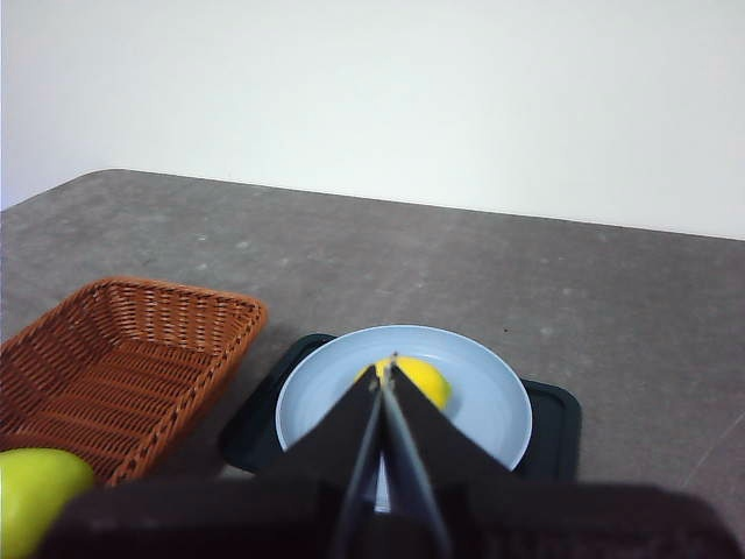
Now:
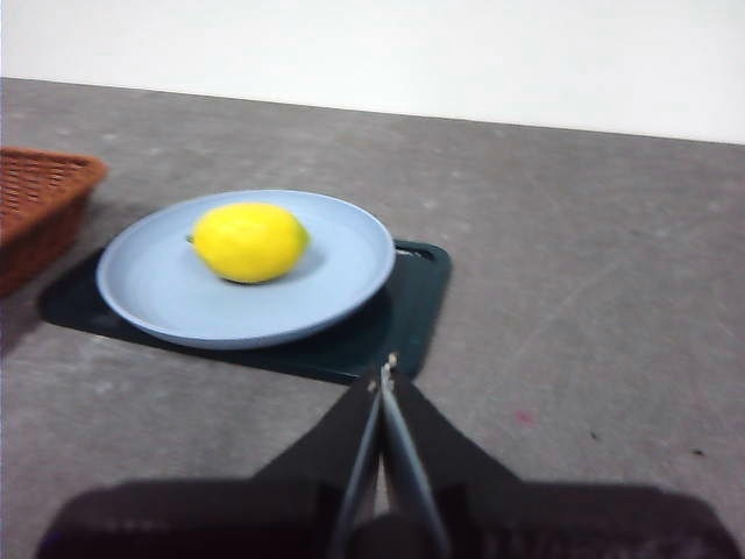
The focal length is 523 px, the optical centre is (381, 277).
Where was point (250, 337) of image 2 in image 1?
hidden
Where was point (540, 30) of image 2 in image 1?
[646, 143]
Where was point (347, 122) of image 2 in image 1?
[452, 225]
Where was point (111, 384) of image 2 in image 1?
hidden
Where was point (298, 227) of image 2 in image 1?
[443, 382]
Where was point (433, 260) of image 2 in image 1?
[564, 407]
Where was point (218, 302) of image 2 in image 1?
hidden
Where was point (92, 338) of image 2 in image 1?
hidden
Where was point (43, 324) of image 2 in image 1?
[225, 465]
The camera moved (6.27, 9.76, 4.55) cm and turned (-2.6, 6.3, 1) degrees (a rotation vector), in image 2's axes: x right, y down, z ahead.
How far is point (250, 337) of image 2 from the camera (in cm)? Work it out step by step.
Same point in image 1: hidden, so can't triangulate
Depth ≈ 29.5 cm
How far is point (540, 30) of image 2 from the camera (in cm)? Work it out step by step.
Same point in image 1: (646, 143)
Lens distortion: small
Corrected for the turn = (646, 143) rotated by (2.6, -6.3, -1) degrees = (578, 120)
Disparity in y = 120 - 30 = 90 px
Pixels from centre = 120 - 277 = -157 px
Depth = (focal length × move down - pixels from centre × move ahead) / disparity = (523 × 9.76 - (-157) × 4.55) / 90 = (5104.48 - (-714.35)) / 90 = 5818.83 / 90 = 64.7 cm
